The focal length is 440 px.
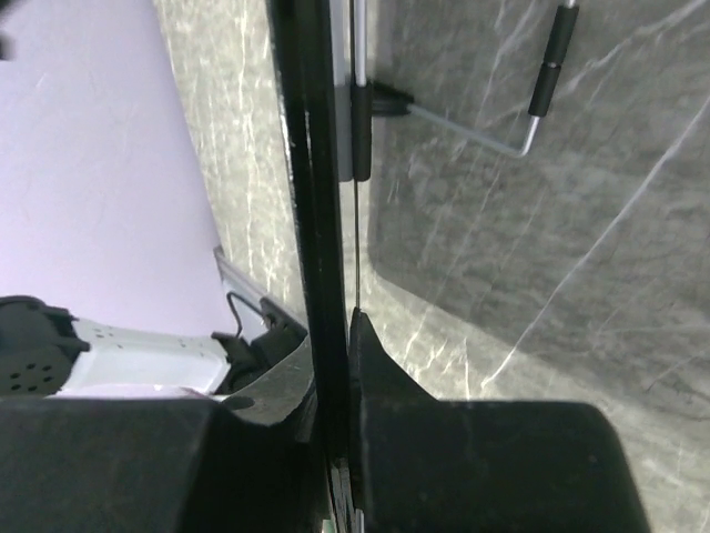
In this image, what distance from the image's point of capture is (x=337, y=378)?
0.287 feet

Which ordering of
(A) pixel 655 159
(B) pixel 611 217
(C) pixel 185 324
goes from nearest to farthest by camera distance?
(A) pixel 655 159 < (B) pixel 611 217 < (C) pixel 185 324

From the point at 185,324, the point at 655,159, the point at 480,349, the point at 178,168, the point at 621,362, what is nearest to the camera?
the point at 655,159

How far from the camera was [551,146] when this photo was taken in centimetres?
25.0

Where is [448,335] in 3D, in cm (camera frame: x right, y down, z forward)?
(7.7, 6.5, 39.5)

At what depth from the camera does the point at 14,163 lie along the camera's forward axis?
24.62 inches

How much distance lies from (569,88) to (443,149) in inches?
3.93

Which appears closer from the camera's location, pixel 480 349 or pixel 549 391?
pixel 549 391

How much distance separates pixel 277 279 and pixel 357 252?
25.4cm

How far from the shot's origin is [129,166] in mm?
718

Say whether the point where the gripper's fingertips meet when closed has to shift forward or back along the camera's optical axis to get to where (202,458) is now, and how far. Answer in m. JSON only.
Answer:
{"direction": "back", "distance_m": 0.117}

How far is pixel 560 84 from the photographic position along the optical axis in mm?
233

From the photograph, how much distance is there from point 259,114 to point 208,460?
0.528 m

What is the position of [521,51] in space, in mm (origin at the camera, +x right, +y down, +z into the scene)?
(88, -119, 242)

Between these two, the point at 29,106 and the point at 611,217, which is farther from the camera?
the point at 29,106

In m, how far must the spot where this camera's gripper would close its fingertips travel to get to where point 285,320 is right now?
0.565

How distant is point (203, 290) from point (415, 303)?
0.610 metres

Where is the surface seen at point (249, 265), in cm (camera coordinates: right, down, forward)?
(-20.0, 0.3, 75.9)

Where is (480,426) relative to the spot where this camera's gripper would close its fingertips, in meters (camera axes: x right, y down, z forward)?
(0.014, -0.006, -0.117)

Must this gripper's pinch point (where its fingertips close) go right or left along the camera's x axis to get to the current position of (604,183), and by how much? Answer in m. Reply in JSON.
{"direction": "right", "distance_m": 0.136}

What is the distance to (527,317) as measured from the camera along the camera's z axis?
0.315 metres

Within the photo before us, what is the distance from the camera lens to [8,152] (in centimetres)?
61.7

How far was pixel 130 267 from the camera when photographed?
2.569 feet

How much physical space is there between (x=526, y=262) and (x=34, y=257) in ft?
2.436

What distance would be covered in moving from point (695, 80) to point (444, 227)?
0.603ft

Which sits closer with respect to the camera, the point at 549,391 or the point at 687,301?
the point at 687,301

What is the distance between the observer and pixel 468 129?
0.291 m
